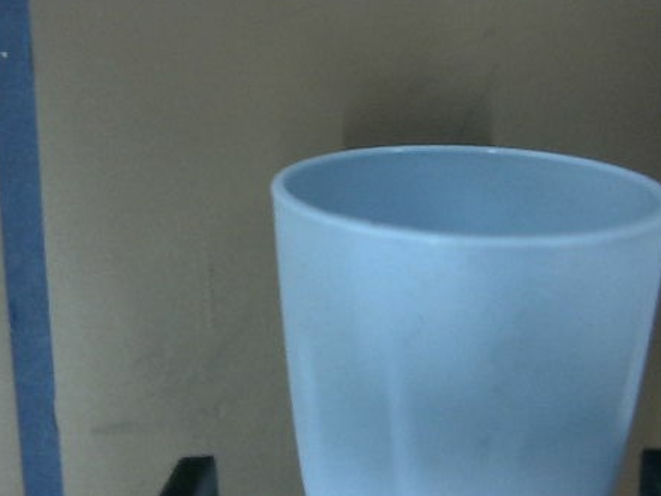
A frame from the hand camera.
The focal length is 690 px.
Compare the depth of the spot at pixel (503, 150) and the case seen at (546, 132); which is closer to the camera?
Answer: Not in the image
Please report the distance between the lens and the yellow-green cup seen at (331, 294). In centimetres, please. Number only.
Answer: No yellow-green cup in view
